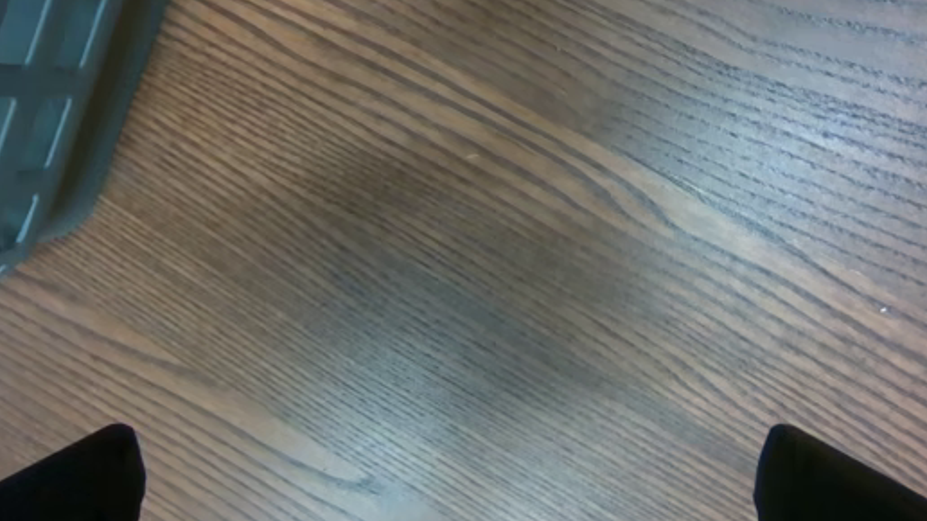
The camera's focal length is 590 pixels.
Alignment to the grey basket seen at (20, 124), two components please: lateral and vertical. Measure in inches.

Left 5.1 inches; up 1.1 inches.

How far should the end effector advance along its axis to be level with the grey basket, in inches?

4.2 inches.

